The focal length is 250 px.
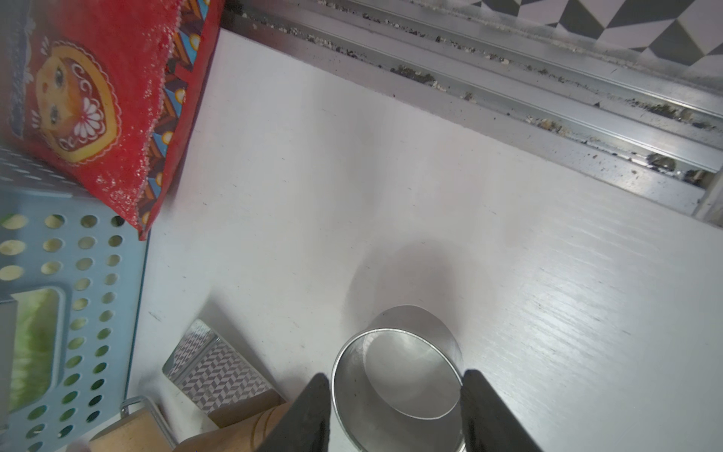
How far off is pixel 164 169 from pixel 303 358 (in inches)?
6.32

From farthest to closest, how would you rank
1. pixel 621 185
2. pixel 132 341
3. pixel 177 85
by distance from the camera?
pixel 132 341
pixel 177 85
pixel 621 185

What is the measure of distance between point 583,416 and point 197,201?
0.28m

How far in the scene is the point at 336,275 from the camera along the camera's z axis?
165mm

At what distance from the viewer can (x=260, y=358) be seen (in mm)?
185

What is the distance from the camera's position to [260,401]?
180 mm

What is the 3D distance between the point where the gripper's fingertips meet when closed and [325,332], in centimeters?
8.2

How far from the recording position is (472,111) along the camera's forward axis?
5.59 inches

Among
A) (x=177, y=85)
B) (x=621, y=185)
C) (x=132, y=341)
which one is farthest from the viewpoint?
(x=132, y=341)

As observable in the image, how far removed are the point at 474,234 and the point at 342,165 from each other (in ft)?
0.29

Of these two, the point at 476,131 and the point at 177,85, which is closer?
the point at 476,131

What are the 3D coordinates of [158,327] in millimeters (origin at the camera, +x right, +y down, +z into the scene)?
(-184, 74, 214)

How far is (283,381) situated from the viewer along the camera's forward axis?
0.18m

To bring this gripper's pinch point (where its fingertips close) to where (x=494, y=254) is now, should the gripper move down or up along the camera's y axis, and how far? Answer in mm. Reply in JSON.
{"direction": "up", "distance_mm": 40}

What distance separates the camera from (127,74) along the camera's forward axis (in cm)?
15.6

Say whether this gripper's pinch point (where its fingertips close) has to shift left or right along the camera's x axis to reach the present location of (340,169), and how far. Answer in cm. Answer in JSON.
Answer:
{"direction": "left", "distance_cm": 2.2}

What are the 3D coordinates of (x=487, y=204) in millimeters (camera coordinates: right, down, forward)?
(62, -15, 139)

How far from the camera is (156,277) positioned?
0.694 ft

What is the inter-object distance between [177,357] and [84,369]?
7.7 cm

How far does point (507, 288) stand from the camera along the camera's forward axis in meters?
0.14

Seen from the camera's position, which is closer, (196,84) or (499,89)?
(499,89)

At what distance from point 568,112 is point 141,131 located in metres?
0.26

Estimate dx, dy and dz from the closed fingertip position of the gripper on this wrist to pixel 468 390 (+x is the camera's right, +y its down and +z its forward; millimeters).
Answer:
(31, -2, -12)

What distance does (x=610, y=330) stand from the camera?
124 mm

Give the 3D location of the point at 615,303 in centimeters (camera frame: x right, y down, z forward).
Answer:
(11.8, 3.2, 12.4)

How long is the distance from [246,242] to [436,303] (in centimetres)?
13.9

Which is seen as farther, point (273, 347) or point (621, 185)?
point (273, 347)
